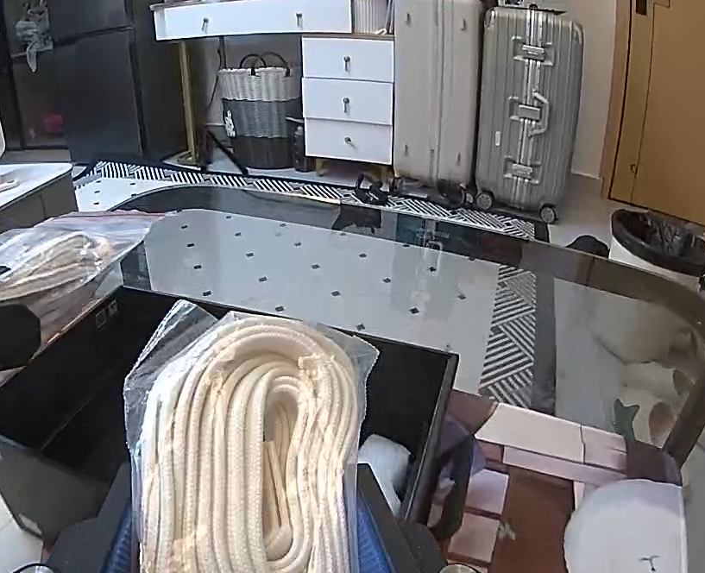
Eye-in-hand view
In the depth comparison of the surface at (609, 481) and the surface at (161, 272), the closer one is the surface at (609, 481).
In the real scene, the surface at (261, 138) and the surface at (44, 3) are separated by 1.35 meters, point to point.
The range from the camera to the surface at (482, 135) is 1.79 meters.
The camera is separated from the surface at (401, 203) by 1.90 meters.
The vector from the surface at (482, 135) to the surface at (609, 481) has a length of 1.69 meters.
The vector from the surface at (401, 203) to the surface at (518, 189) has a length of 0.43 meters.
